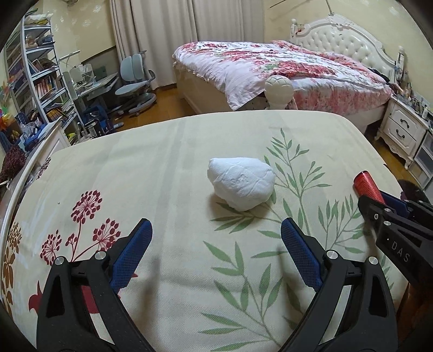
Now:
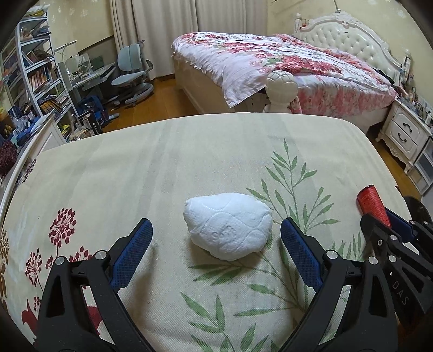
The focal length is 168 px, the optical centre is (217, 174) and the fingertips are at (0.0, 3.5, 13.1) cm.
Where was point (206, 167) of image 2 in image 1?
[219, 149]
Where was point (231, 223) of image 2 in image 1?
[244, 173]
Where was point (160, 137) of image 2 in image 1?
[177, 129]
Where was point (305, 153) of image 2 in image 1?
[299, 137]
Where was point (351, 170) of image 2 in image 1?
[340, 150]
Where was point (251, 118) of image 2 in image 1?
[253, 114]
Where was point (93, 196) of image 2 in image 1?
[119, 178]
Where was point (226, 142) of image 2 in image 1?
[234, 131]
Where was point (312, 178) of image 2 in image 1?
[306, 155]
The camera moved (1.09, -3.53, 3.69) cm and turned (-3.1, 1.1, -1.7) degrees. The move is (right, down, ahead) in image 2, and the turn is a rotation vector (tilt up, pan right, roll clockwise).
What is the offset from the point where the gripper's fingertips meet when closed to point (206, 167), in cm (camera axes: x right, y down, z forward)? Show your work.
In image 1: (219, 149)
Lens distortion: small
With the camera's turn undone = (219, 149) rotated by (3.1, -1.1, 1.7) degrees = (217, 140)
Parallax in y = 140 - 167 = -27 px
Pixels from centre = 140 - 174 = -34 px
Depth = (focal length * move down - pixels from centre * move ahead) / parallax = (168 * (-3.53) - (-34) * 3.69) / (-27) = (-593.04 - (-125.46)) / (-27) = -467.58 / (-27) = 17.3 cm
Right of the camera = (x - centre x) * depth / focal length = (206 - 217) * 17.3 / 168 = -1.1 cm
Down from the camera = (y - centre y) * depth / focal length = (167 - 174) * 17.3 / 168 = -0.7 cm
From the fingertips = (right, down, depth) - fingertips = (-1.1, -0.7, 17.3) - (0.0, 3.5, 13.1) = (-1.1, -4.2, 4.2) cm
Between the fingers? no
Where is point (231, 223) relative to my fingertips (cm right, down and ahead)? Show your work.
In image 1: (244, 173)
Lens distortion: small
With the camera's turn undone = (244, 173) rotated by (3.1, -1.1, 1.7) degrees = (241, 165)
Parallax in y = 165 - 223 = -58 px
Pixels from centre = 165 - 174 = -9 px
Depth = (focal length * move down - pixels from centre * move ahead) / parallax = (168 * (-3.53) - (-9) * 3.69) / (-58) = (-593.04 - (-33.21)) / (-58) = -559.83 / (-58) = 9.7 cm
Right of the camera = (x - centre x) * depth / focal length = (231 - 217) * 9.7 / 168 = 0.8 cm
Down from the camera = (y - centre y) * depth / focal length = (223 - 174) * 9.7 / 168 = 2.8 cm
From the fingertips = (right, down, depth) - fingertips = (0.8, 2.8, 9.7) - (0.0, 3.5, 13.1) = (0.8, -0.7, -3.4) cm
Between the fingers? maybe
